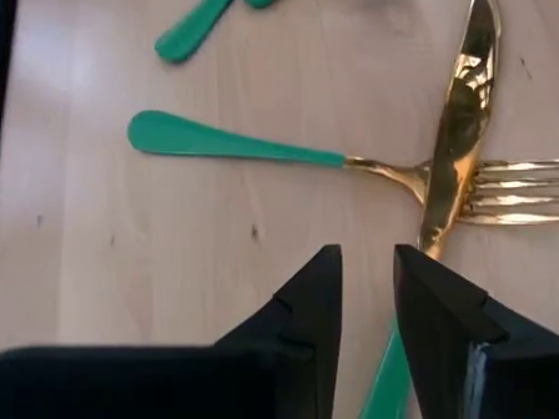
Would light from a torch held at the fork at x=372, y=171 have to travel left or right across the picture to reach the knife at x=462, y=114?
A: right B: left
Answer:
A: right
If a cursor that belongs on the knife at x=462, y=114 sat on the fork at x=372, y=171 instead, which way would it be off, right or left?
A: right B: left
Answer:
B: left
